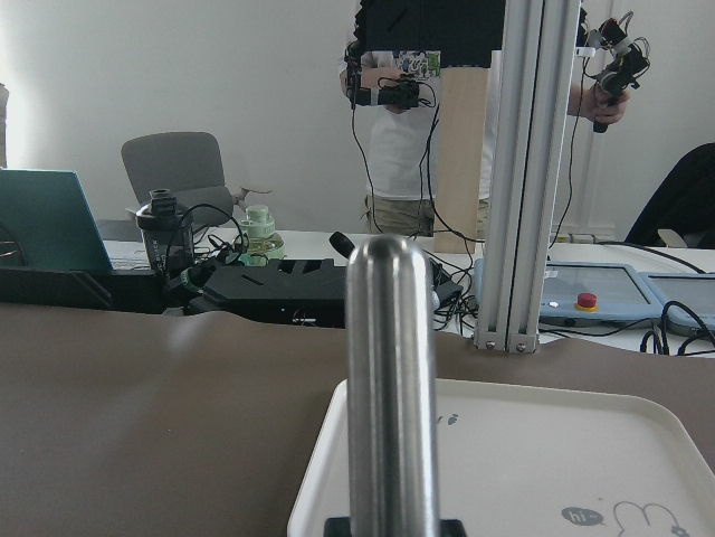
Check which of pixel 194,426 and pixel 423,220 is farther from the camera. pixel 423,220
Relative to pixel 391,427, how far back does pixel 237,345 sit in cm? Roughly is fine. 50 centimeters
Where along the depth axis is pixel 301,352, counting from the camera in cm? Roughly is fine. 58 centimeters
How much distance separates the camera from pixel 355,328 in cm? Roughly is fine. 10 centimeters
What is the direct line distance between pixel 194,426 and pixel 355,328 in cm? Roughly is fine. 41 centimeters
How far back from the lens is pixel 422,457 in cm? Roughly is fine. 10 centimeters
